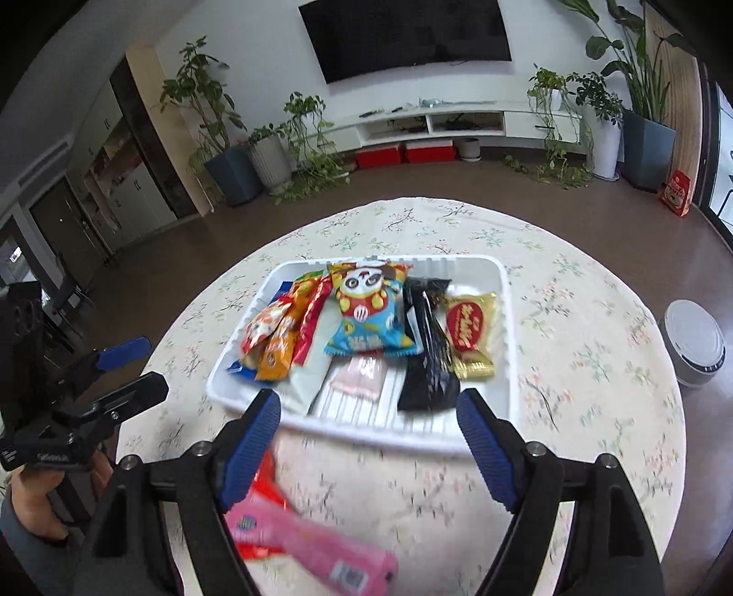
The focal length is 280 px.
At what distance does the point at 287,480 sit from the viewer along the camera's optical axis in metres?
0.187

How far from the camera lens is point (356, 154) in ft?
5.616

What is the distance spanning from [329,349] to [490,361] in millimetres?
131

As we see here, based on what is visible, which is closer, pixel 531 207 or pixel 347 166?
pixel 531 207

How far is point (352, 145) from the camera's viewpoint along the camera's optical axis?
63.09 inches

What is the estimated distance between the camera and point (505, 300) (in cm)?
21.3

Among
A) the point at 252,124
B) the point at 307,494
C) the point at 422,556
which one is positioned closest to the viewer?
the point at 422,556

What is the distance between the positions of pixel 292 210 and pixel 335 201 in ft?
0.983

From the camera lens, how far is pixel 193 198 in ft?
7.195

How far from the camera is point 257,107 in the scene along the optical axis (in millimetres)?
1596

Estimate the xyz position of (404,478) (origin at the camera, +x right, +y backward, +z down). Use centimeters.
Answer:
(2.5, -17.1, 11.1)

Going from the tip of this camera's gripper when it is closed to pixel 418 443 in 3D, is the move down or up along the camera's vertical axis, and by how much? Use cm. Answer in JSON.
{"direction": "down", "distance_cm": 4.1}

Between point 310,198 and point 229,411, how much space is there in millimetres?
1722

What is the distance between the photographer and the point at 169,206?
2.346 metres

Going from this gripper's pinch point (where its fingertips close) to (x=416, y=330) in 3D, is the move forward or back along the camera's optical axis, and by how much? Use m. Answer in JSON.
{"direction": "forward", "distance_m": 0.082}

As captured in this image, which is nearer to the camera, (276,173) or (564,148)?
(564,148)

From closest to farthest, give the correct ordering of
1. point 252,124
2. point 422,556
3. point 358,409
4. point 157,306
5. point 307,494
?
point 422,556 < point 307,494 < point 358,409 < point 157,306 < point 252,124

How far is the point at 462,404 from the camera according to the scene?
0.103 meters

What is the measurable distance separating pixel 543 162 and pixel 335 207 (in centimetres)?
137.5

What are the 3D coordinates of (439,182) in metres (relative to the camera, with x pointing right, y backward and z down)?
(0.402, -1.414, -0.763)

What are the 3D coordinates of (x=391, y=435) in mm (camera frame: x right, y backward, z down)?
(16, -169, 75)

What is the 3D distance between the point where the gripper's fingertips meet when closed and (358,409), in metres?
0.093

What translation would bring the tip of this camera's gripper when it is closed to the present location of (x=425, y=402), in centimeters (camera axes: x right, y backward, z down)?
(4.0, -6.2, 2.3)

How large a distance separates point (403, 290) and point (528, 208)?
1227 millimetres

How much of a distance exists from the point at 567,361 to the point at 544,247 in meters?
0.155

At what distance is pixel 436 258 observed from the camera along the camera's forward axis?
0.896 ft

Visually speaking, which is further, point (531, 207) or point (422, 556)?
point (531, 207)
